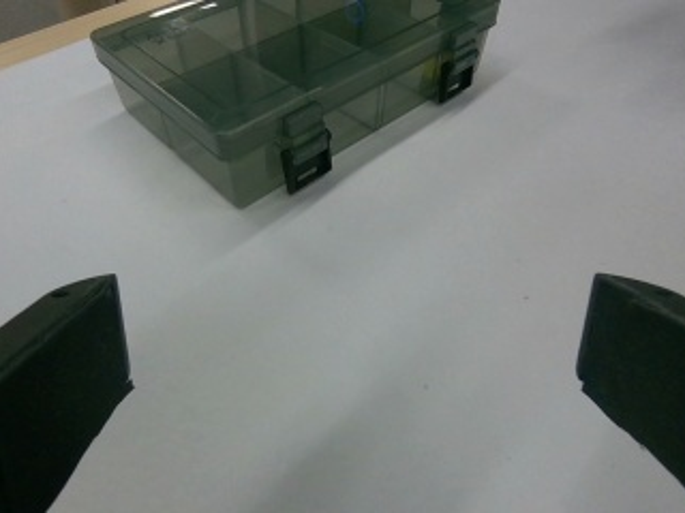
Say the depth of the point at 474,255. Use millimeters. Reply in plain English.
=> Estimated at 214 millimeters.
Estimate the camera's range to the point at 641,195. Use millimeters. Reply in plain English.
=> It's about 244 millimeters away.
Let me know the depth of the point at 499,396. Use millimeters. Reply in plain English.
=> Depth: 171 millimeters.
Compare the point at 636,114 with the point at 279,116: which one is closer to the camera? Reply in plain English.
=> Going with the point at 279,116.
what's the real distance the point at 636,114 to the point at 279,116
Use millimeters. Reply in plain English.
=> The distance is about 225 millimeters.
